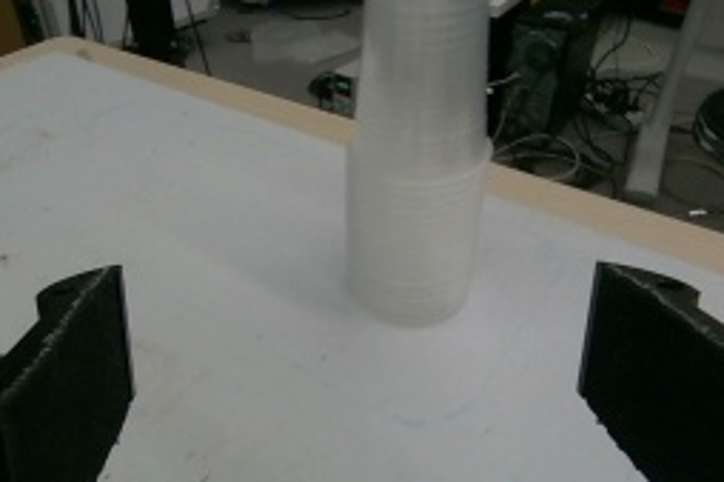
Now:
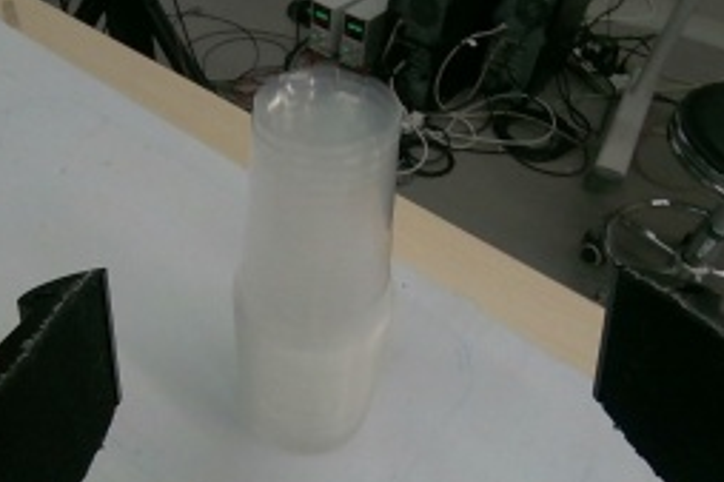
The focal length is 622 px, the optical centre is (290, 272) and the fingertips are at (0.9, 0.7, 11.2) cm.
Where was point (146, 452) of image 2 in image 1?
[268, 336]
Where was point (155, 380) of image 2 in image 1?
[266, 285]
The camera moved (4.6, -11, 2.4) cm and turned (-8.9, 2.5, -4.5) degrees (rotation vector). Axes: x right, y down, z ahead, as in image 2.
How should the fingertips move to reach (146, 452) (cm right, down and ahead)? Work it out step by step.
In image 1: (268, 336)
Lens distortion: small
With the camera's turn undone = (268, 336) rotated by (8.9, -2.5, 4.5) degrees = (240, 236)
Disparity in y = 236 - 452 = -216 px
Pixels from centre = 236 - 272 = -36 px
Depth = (focal length · move down - pixels from centre · move ahead) / disparity = (622 · (-11) - (-36) · 2.4) / (-216) = (-6842 - (-86.4)) / (-216) = -6755.6 / (-216) = 31.3 cm
Right of the camera = (x - centre x) · depth / focal length = (146 - 290) · 31.3 / 622 = -7.2 cm
Down from the camera = (y - centre y) · depth / focal length = (452 - 272) · 31.3 / 622 = 9.1 cm
From the fingertips = (right, down, depth) - fingertips = (-7.2, 9.1, 31.3) - (0.9, 0.7, 11.2) = (-8.1, 8.4, 20.1) cm
Is that point where the fingertips would close? no
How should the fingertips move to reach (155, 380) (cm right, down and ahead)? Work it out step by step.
In image 1: (266, 285)
Lens distortion: small
With the camera's turn undone = (266, 285) rotated by (8.9, -2.5, 4.5) degrees = (241, 185)
Disparity in y = 185 - 380 = -195 px
Pixels from centre = 185 - 272 = -87 px
Depth = (focal length · move down - pixels from centre · move ahead) / disparity = (622 · (-11) - (-87) · 2.4) / (-195) = (-6842 - (-208.8)) / (-195) = -6633.2 / (-195) = 34.0 cm
Right of the camera = (x - centre x) · depth / focal length = (155 - 290) · 34.0 / 622 = -7.4 cm
Down from the camera = (y - centre y) · depth / focal length = (380 - 272) · 34.0 / 622 = 5.9 cm
From the fingertips = (right, down, depth) - fingertips = (-7.4, 5.9, 34.0) - (0.9, 0.7, 11.2) = (-8.3, 5.2, 22.8) cm
Is that point where the fingertips would close? no
